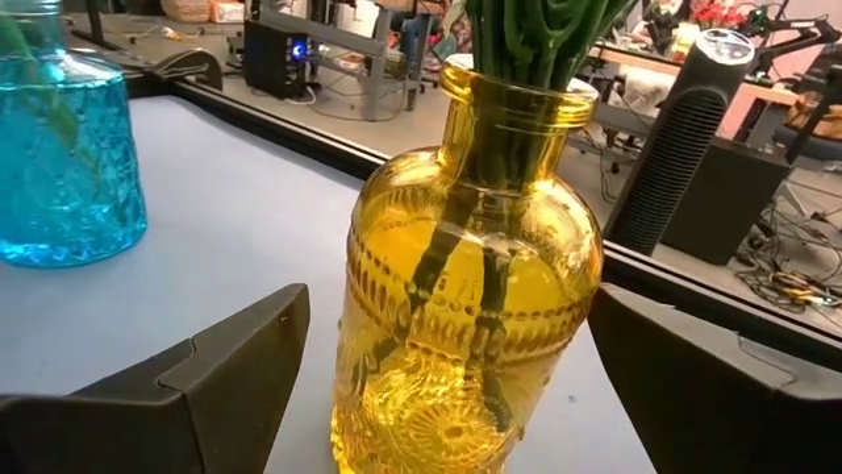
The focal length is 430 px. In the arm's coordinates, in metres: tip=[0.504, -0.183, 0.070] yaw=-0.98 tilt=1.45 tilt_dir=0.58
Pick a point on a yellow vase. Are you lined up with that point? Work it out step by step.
Yellow vase: pixel (475, 241)
Where the gripper would land if lowered vertically: (459, 305)
Offset right in the image ~ -0.002 m
Offset up in the image ~ -0.011 m, ignoring height (the point only appears above the landing spot because of the viewpoint)
Image right, in the arm's axes = (cos(yaw), sin(yaw)) = (cos(-0.98), sin(-0.98)) = (0.557, -0.830)
Image up, in the arm's axes = (-sin(yaw), cos(yaw)) = (0.830, 0.557)
Move = offset right * image right + offset up * image up = -0.002 * (0.557, -0.830) + (-0.011) * (0.830, 0.557) = (-0.010, -0.004) m
New position = tip + move = (0.504, -0.183) + (-0.010, -0.004) = (0.494, -0.187) m
Length of the move = sqrt((-0.010)**2 + (-0.004)**2) = 0.011 m
Lined up (within 0.02 m)? 0.011 < 0.02, so yes
